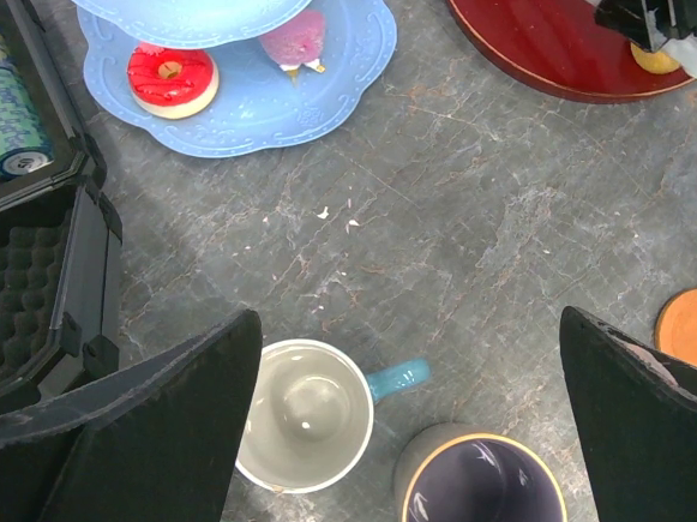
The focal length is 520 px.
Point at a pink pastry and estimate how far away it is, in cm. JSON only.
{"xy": [294, 39], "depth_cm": 40.4}
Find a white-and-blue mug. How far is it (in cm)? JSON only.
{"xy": [306, 413], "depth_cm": 37.5}
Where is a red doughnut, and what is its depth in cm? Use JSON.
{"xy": [172, 77], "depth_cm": 41.2}
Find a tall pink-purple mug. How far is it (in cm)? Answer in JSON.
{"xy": [480, 495], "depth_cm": 36.2}
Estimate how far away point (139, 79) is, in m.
0.397
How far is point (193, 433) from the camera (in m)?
0.103
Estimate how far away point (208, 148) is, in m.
0.407
